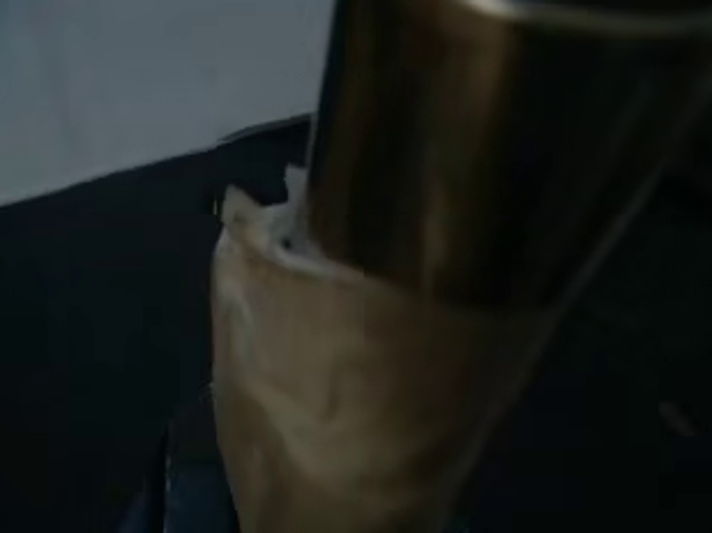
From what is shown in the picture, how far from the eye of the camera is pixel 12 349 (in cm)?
83.0

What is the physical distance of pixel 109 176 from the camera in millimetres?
989

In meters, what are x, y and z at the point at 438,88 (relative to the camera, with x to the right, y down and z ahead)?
(0.004, -0.010, 0.053)

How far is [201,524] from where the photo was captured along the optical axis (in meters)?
0.071

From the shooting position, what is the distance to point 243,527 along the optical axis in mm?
67

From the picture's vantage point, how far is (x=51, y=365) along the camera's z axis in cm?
81.7

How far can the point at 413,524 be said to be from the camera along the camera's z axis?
6.0 centimetres

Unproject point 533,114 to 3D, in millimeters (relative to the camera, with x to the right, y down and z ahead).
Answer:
(9, -8, 52)

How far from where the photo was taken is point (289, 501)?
60mm

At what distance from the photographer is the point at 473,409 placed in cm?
5.9

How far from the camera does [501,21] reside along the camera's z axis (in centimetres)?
4.9
